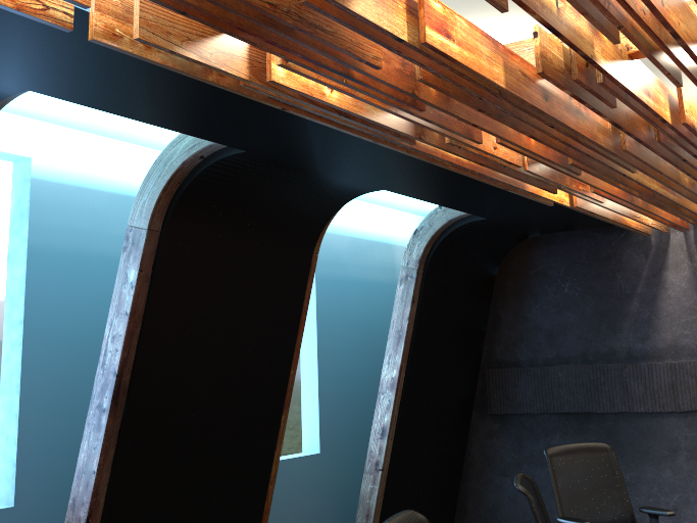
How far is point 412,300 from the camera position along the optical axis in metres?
8.13

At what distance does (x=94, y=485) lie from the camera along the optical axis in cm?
541

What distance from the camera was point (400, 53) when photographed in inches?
128

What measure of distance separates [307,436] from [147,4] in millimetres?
6230

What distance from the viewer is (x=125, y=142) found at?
22.5 feet

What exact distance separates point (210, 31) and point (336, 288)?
19.5 ft

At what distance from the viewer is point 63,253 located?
632 centimetres

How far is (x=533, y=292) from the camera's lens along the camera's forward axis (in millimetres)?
9232

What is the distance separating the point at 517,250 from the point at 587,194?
3122 millimetres

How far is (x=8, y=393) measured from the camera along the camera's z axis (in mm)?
6018

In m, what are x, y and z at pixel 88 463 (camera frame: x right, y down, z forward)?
(-1.51, 1.16, 5.45)

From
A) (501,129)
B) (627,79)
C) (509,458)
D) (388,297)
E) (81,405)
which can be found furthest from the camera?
(388,297)

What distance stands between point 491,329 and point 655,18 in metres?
6.52

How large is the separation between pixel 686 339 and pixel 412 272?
104 inches

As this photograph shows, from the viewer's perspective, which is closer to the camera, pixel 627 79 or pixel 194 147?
pixel 627 79

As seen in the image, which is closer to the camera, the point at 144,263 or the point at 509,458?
the point at 144,263

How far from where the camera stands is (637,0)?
294 centimetres

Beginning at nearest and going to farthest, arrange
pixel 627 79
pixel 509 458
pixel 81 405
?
pixel 627 79, pixel 81 405, pixel 509 458

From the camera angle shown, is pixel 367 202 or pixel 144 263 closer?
pixel 144 263

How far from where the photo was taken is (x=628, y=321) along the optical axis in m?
8.68

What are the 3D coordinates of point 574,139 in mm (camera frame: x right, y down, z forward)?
(1189, -640, 4644)

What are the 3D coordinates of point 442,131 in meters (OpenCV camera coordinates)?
(0.47, -0.65, 4.41)

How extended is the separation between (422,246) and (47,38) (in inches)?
203
